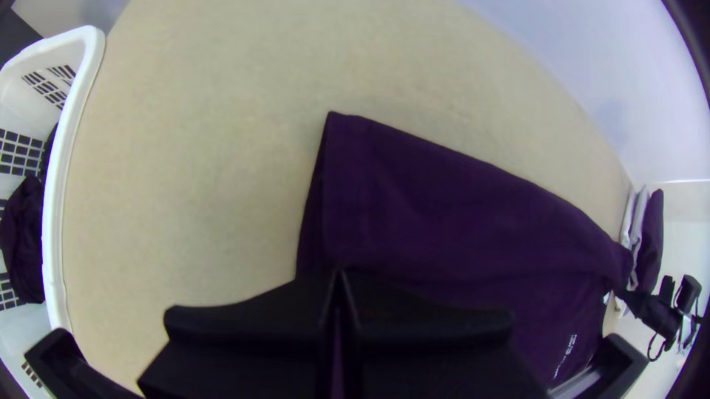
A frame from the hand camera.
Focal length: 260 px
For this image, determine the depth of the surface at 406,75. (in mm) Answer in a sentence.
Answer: The distance from the camera to the surface at 406,75 is 171 mm.
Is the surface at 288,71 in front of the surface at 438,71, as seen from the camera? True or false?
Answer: True
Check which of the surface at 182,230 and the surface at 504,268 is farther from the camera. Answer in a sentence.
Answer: Between the surface at 182,230 and the surface at 504,268, the one lying at greater depth is the surface at 504,268.
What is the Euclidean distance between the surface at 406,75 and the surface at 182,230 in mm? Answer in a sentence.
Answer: The surface at 406,75 and the surface at 182,230 sit about 191 mm from each other.
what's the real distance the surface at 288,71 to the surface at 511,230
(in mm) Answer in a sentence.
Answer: The Euclidean distance from the surface at 288,71 to the surface at 511,230 measures 214 mm.
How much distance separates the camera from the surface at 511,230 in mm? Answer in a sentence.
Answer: Along the camera's viewing axis, the surface at 511,230 is 179 mm out.
